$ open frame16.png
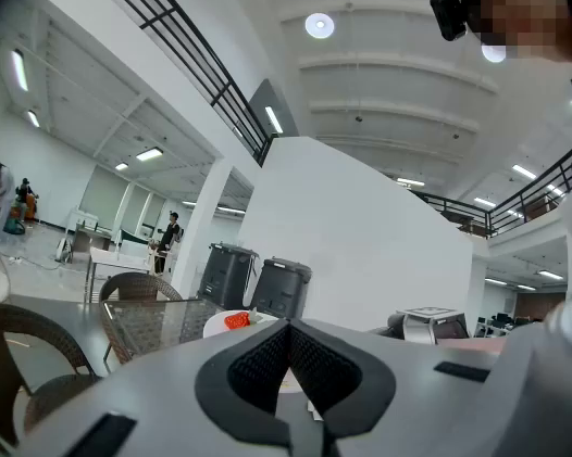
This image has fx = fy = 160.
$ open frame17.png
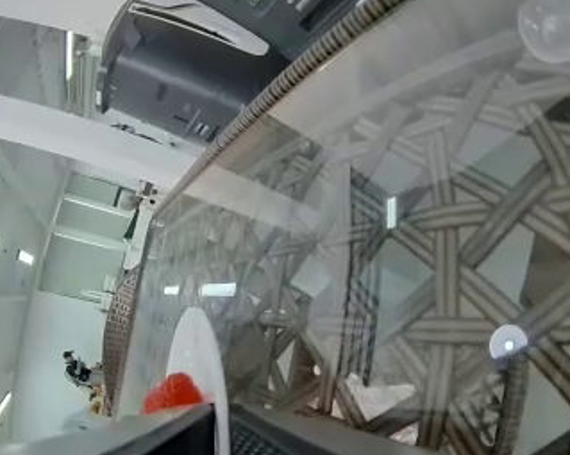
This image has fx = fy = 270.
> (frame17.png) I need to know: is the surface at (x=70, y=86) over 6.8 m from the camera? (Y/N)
N
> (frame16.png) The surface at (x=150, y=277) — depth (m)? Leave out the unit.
0.89
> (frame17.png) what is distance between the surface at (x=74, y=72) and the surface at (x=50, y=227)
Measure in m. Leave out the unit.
2.70
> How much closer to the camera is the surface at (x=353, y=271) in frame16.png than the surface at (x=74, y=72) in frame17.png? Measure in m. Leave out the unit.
1.08
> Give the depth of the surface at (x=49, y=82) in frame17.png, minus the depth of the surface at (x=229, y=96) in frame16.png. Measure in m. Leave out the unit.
0.68
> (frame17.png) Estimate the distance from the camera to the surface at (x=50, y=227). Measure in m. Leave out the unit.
3.61
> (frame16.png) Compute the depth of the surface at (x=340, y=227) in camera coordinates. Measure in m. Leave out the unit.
2.45
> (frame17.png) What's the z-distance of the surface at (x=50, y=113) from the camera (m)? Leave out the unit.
1.26
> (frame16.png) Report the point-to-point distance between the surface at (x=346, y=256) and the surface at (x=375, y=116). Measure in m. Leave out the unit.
4.70
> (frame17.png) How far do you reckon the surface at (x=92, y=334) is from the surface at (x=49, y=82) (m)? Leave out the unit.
4.26
